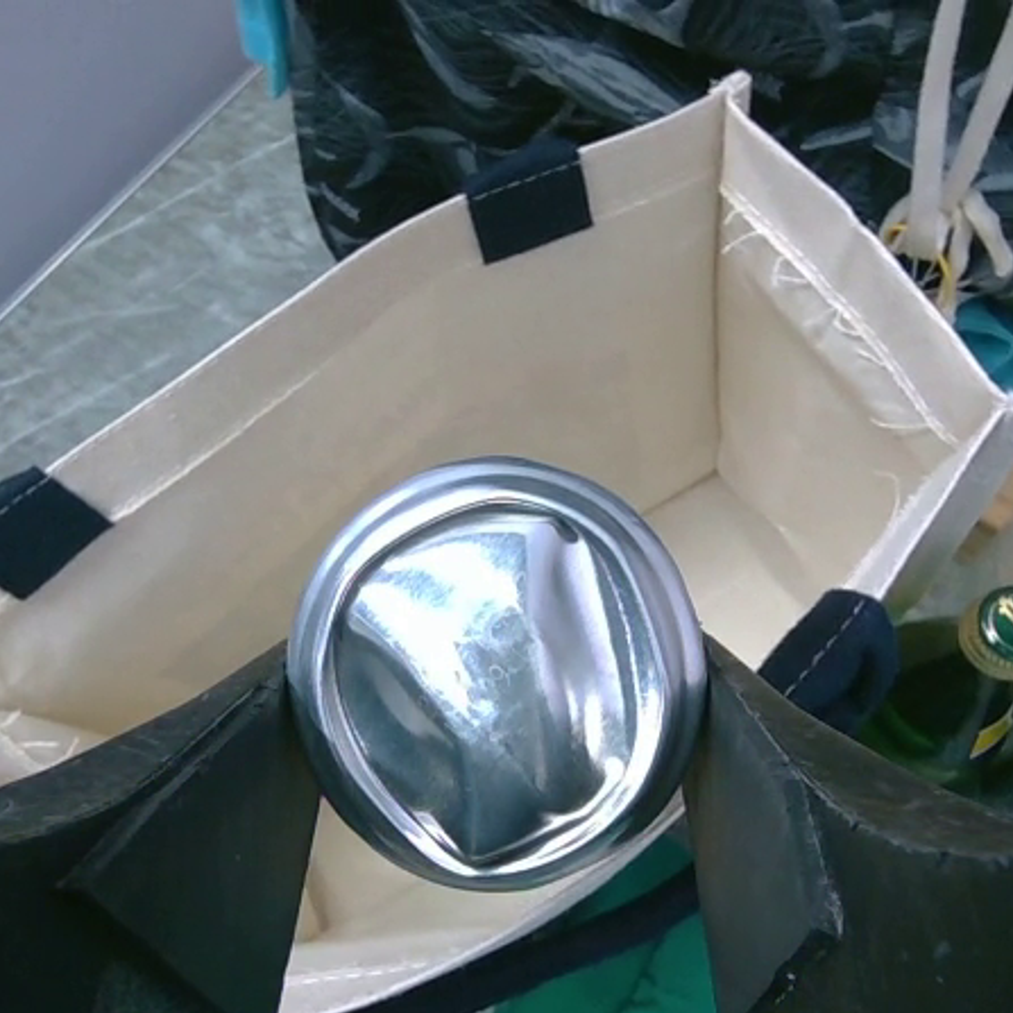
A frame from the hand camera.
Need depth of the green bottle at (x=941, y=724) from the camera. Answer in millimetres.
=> 323 millimetres
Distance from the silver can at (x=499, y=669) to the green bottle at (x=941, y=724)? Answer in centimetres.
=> 26.7 centimetres
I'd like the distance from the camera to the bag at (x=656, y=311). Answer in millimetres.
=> 348 millimetres
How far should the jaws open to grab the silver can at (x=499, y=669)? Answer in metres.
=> 0.050 metres
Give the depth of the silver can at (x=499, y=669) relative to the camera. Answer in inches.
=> 4.4 inches
